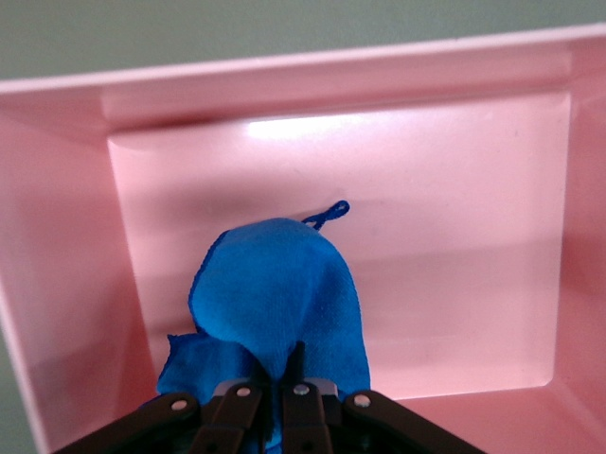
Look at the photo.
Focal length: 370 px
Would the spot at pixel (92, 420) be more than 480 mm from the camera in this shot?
nope
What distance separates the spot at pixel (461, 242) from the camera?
252 mm
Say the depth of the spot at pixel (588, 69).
187 mm
